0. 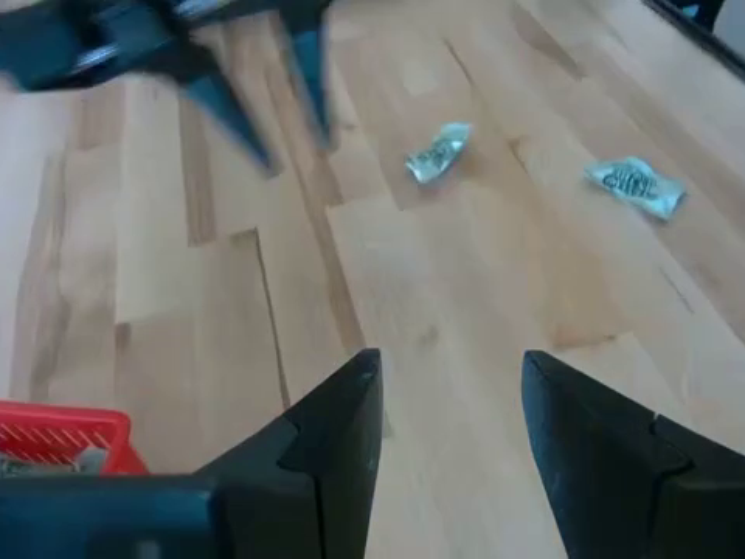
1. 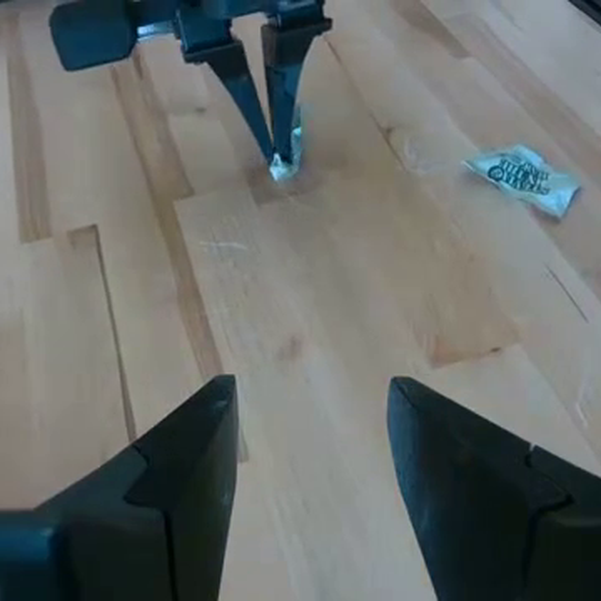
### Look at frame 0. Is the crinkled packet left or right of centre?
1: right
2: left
1: right

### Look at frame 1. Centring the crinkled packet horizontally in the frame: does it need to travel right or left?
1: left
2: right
1: left

